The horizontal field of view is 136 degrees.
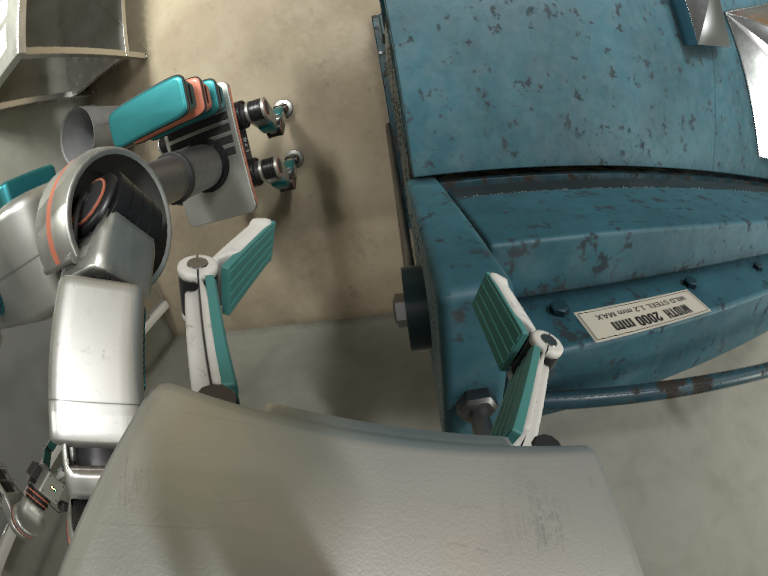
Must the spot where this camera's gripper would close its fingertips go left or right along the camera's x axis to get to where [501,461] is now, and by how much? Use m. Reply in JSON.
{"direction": "right", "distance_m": 0.025}

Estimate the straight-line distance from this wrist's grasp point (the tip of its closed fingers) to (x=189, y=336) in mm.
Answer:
105

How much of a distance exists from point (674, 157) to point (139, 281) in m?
1.27

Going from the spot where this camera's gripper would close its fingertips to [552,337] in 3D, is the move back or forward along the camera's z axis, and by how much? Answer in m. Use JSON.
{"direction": "back", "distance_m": 0.042}

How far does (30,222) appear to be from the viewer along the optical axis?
219 mm

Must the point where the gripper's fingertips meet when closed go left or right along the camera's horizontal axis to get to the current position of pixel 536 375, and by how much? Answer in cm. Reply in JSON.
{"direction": "right", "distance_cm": 5.9}

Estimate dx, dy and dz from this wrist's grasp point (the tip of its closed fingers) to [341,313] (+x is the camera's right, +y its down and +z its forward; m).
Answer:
(-0.253, 0.162, 1.752)

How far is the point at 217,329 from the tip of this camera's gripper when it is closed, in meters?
0.10

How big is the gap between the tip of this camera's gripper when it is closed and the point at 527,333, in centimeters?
8.3

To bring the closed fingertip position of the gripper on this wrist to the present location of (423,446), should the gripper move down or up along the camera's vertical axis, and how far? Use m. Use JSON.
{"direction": "down", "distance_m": 0.037}

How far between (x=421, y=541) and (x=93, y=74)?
2.18 m

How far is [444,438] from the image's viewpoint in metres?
0.06

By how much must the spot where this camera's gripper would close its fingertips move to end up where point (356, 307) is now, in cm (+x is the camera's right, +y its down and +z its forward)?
(-16.0, 12.4, 173.0)

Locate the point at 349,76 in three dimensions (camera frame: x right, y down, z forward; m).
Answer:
(-0.160, -0.982, 1.272)

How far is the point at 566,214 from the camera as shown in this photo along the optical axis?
1.571 feet

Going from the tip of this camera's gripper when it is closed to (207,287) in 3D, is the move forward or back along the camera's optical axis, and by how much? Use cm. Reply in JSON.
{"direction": "back", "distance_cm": 7.1}

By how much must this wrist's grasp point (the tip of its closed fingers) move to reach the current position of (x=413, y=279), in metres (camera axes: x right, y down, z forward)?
(0.049, -0.004, 0.336)

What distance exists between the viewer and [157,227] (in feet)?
1.08

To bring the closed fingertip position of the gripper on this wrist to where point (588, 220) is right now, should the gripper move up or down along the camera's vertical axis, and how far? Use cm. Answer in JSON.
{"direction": "up", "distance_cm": 10.1}

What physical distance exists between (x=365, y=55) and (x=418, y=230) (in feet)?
4.07
